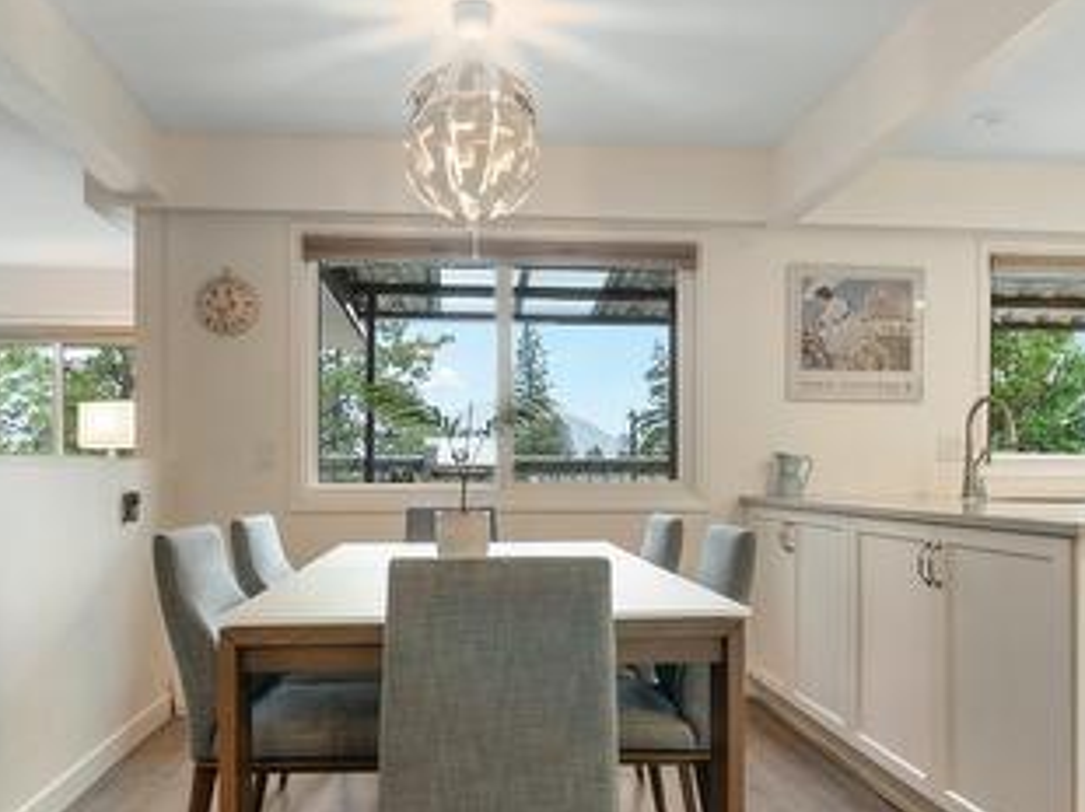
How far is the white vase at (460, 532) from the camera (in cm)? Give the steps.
Endpoints: (435, 532), (492, 532)
Actual span ≈ 13.7 cm
Apparent span = 492 - 435 = 57 px
Focal length ≈ 960 px
Depth = focal length · actual span / apparent span = 960 · 13.7 / 57 = 230.7 cm
